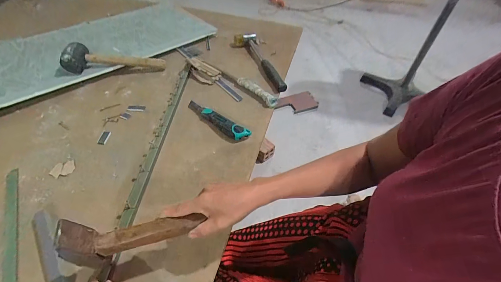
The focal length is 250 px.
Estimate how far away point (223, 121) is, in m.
0.598
